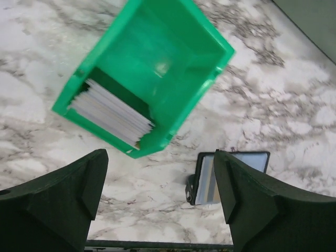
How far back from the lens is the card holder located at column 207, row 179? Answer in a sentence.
The photo places the card holder located at column 207, row 179 at a depth of 36.3 centimetres.
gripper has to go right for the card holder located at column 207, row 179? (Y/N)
Y
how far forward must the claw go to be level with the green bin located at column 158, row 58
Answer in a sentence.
The remaining forward travel before the fingers are even with the green bin located at column 158, row 58 is 17.4 centimetres.
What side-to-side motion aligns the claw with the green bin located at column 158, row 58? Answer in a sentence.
The off-center distance of the green bin located at column 158, row 58 from the gripper centerline is 0.9 centimetres to the left.
